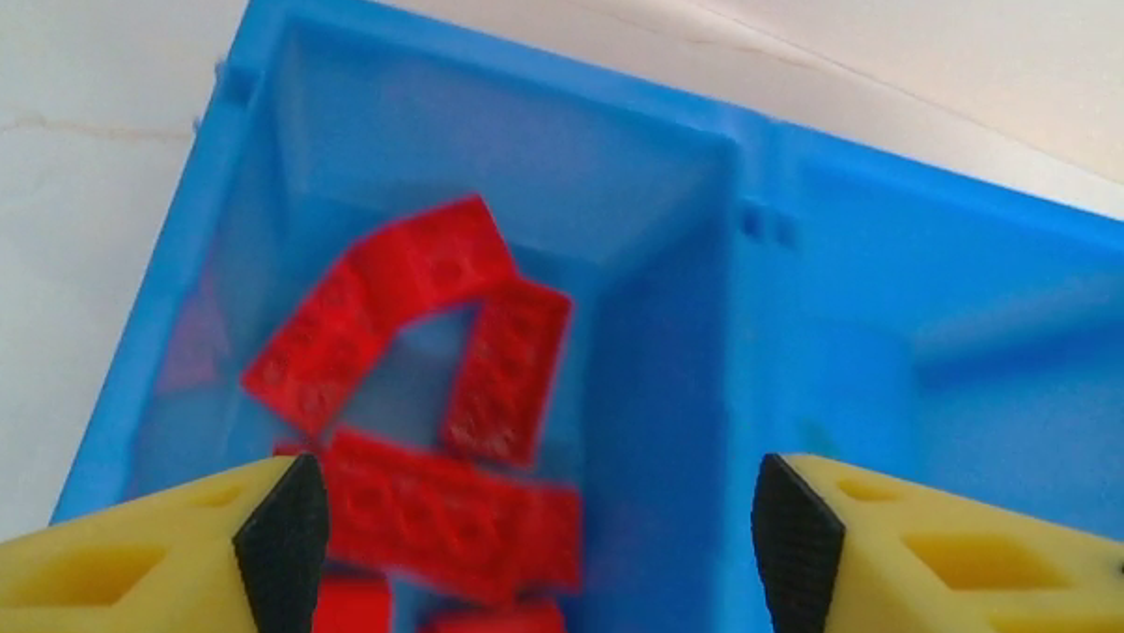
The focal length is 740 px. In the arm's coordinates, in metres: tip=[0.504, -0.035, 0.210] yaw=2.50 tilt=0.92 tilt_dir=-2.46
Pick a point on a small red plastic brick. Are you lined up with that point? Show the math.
Small red plastic brick: at (508, 370)
Spot straight below the gripper: (395, 530)
Gap right in the picture ≈ 0.038 m
Gap up in the picture ≈ 0.053 m
Picture right, in the arm's axes = (cos(yaw), sin(yaw)) = (cos(2.50), sin(2.50)) = (-0.801, 0.598)
Picture up, in the arm's axes = (-sin(yaw), cos(yaw)) = (-0.598, -0.801)
Move = gap right × picture right + gap up × picture up = 0.038 × (-0.801, 0.598) + 0.053 × (-0.598, -0.801) = (-0.062, -0.020) m
Goal = tip + move = (0.504, -0.035) + (-0.062, -0.020) = (0.442, -0.055) m
Length of the move = √((-0.062)² + (-0.020)²) = 0.065 m
Lined up (within 0.02 m)? 0.065 ≥ 0.02, so no
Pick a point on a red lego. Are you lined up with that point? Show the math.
Red lego: at (441, 258)
Spot straight below the gripper: (395, 530)
Gap right in the picture ≈ 0.009 m
Gap up in the picture ≈ 0.087 m
Picture right, in the arm's axes = (cos(yaw), sin(yaw)) = (cos(2.50), sin(2.50)) = (-0.801, 0.598)
Picture up, in the arm's axes = (-sin(yaw), cos(yaw)) = (-0.598, -0.801)
Move = gap right × picture right + gap up × picture up = 0.009 × (-0.801, 0.598) + 0.087 × (-0.598, -0.801) = (-0.059, -0.064) m
Goal = tip + move = (0.504, -0.035) + (-0.059, -0.064) = (0.445, -0.099) m
Length of the move = √((-0.059)² + (-0.064)²) = 0.087 m
Lined up (within 0.02 m)? 0.087 ≥ 0.02, so no
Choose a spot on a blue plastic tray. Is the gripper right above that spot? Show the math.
Blue plastic tray: at (785, 286)
Spot straight below the gripper: (395, 530)
Gap right in the picture ≈ 0.093 m
Gap up in the picture ≈ 0.061 m
Picture right, in the arm's axes = (cos(yaw), sin(yaw)) = (cos(2.50), sin(2.50)) = (-0.801, 0.598)
Picture up, in the arm's axes = (-sin(yaw), cos(yaw)) = (-0.598, -0.801)
Move = gap right × picture right + gap up × picture up = 0.093 × (-0.801, 0.598) + 0.061 × (-0.598, -0.801) = (-0.111, 0.007) m
Goal = tip + move = (0.504, -0.035) + (-0.111, 0.007) = (0.393, -0.028) m
Length of the move = √((-0.111)² + 0.007²) = 0.111 m
Lined up (within 0.02 m)? 0.111 ≥ 0.02, so no
